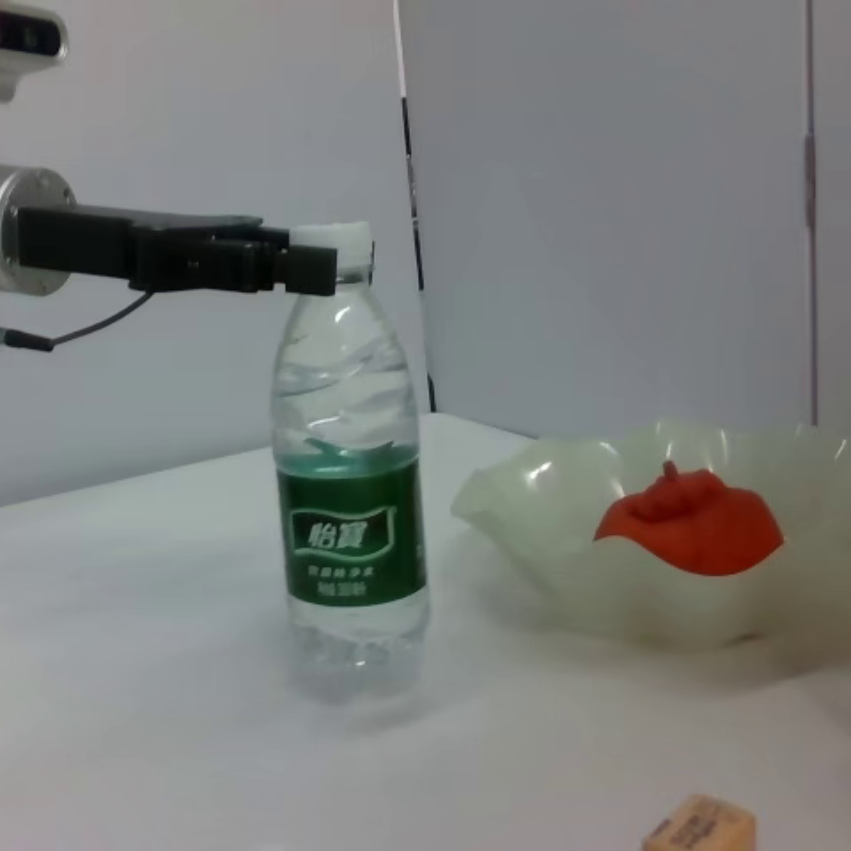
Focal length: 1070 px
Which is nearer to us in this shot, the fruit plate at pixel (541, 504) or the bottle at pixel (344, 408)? bottle
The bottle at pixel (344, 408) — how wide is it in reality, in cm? 5.9
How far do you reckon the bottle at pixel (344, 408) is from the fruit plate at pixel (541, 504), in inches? 8.2
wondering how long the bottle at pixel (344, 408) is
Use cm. 20.6
